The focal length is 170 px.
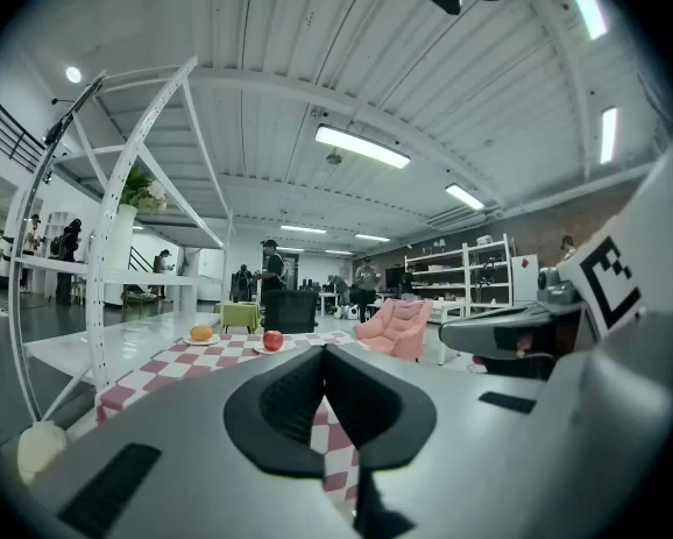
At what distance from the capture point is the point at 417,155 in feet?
7.004

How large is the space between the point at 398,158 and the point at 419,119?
21.36 inches

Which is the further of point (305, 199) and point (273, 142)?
point (305, 199)

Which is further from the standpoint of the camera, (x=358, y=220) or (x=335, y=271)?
(x=335, y=271)

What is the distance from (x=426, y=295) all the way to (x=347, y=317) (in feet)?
7.779

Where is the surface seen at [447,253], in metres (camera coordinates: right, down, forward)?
(2.829, -0.397, 4.097)

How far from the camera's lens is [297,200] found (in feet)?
11.526

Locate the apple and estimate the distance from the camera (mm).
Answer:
(273, 340), 601 mm

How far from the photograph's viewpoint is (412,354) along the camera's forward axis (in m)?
1.514

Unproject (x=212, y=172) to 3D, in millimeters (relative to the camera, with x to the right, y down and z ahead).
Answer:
(-951, -750, 1065)

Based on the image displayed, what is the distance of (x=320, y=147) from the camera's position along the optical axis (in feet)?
6.739

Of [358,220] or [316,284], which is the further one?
[316,284]

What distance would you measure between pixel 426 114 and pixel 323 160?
1.495 metres

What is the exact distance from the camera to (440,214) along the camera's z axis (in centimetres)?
408.8

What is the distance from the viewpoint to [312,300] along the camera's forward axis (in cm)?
155.4

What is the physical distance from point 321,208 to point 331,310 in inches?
133.19

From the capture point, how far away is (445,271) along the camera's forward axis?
13.628 feet

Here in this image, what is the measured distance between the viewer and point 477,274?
3592 mm
